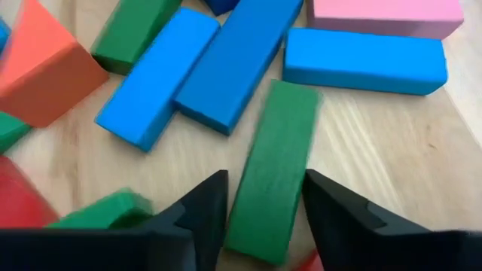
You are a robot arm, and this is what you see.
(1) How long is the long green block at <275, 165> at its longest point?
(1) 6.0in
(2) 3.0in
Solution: 2
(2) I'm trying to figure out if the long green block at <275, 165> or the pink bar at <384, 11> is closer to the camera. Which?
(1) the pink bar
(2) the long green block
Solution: 2
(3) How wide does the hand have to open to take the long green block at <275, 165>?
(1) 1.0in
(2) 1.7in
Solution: 1
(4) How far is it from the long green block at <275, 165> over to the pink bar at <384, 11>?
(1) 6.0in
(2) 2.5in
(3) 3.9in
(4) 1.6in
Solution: 3
